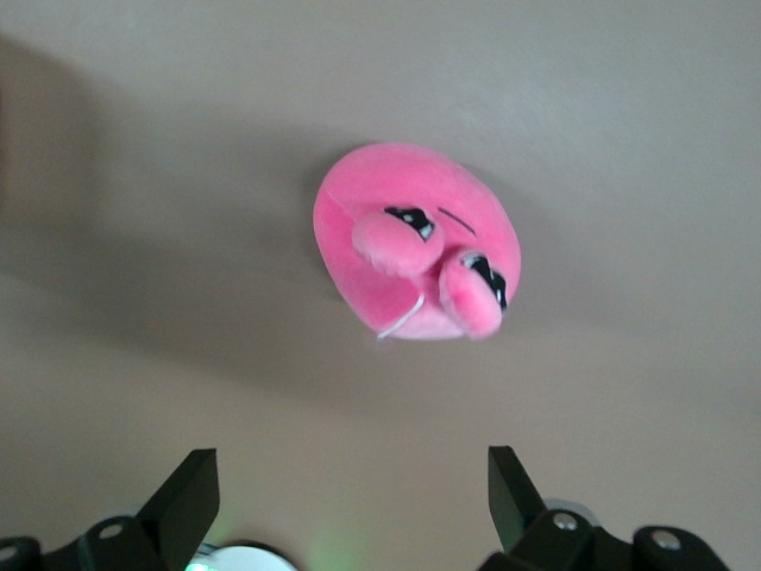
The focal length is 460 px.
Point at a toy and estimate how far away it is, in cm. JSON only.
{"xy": [419, 240], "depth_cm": 27.4}
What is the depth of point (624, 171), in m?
0.421
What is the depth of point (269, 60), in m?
0.427
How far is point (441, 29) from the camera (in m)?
0.402
